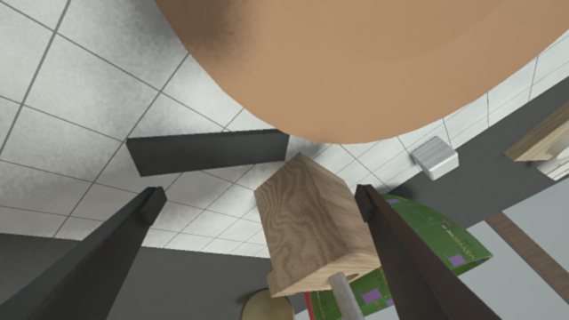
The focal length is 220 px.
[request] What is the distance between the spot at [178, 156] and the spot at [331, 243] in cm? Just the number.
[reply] 9.0
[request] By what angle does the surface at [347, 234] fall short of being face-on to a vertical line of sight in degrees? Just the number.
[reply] 90
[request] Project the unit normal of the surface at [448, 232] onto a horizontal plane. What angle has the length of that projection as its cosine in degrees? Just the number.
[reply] 9
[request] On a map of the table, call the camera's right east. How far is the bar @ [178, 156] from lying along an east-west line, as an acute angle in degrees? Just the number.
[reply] 9
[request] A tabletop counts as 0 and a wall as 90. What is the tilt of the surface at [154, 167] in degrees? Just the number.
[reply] 0
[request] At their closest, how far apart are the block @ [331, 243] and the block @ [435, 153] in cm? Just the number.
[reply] 6.2
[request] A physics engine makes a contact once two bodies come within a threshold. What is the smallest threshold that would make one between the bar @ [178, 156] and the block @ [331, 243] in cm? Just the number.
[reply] 0.7
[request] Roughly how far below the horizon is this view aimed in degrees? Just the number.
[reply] 40
